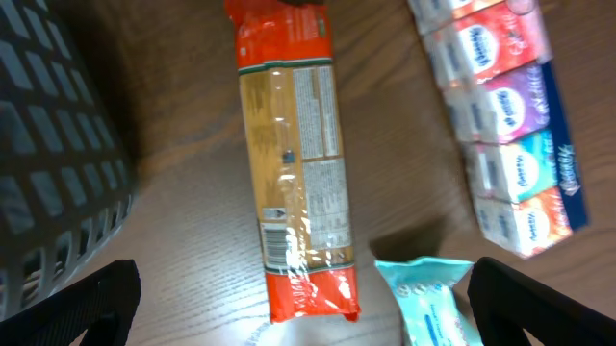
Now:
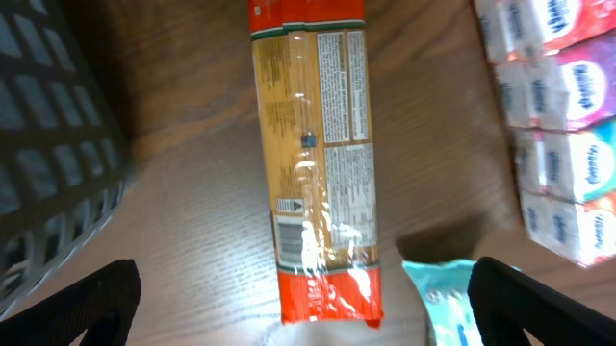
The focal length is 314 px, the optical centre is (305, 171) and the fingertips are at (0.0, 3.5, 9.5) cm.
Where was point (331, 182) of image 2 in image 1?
[309, 192]
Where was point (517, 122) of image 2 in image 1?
[464, 137]
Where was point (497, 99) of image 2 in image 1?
[447, 119]
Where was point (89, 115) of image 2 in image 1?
[92, 140]
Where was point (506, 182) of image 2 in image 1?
[461, 189]
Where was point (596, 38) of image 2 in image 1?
[513, 71]
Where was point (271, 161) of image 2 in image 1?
[257, 176]
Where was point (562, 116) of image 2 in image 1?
[494, 132]
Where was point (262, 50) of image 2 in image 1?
[247, 83]
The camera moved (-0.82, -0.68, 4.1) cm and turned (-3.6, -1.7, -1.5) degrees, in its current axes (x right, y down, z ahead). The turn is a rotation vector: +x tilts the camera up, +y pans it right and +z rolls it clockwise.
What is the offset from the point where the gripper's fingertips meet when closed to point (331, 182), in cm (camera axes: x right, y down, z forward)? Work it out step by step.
Match in image 1: (309, 192)
Lens distortion: small
With the camera's turn undone = (309, 192) rotated by (3.6, 1.7, 1.5) degrees = (318, 172)
Shift in x = 318 − 331 = -13 px
Pixels from centre = 318 − 305 = 13 px
Depth = (focal length × move right − pixels from centre × move ahead) / shift = (314 × (-0.82) − 13 × 4.1) / (-13) = (-257.48 − 53.3) / (-13) = -310.78 / (-13) = 23.9 cm
Right of the camera = (x − centre x) × depth / focal length = (331 − 305) × 23.9 / 314 = 2.0 cm
Down from the camera = (y − centre y) × depth / focal length = (182 − 171) × 23.9 / 314 = 0.8 cm
Offset = (right, down, depth) − fingertips = (2.0, 0.8, 23.9) − (0.0, 3.5, 9.5) = (2.0, -2.7, 14.4) cm
Between the fingers? no
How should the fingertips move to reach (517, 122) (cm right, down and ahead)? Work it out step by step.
Match in image 1: (464, 137)
Lens distortion: small
With the camera's turn undone = (464, 137) rotated by (3.6, 1.7, 1.5) degrees = (478, 121)
Shift in x = 478 − 517 = -39 px
Pixels from centre = 478 − 305 = 173 px
Depth = (focal length × move right − pixels from centre × move ahead) / shift = (314 × (-0.82) − 173 × 4.1) / (-39) = (-257.48 − 709.3) / (-39) = -966.78 / (-39) = 24.8 cm
Right of the camera ≈ 17.0 cm
Down from the camera ≈ -3.9 cm
Offset = (right, down, depth) − fingertips = (17.0, -3.9, 24.8) − (0.0, 3.5, 9.5) = (17.0, -7.4, 15.3) cm
Between the fingers? no
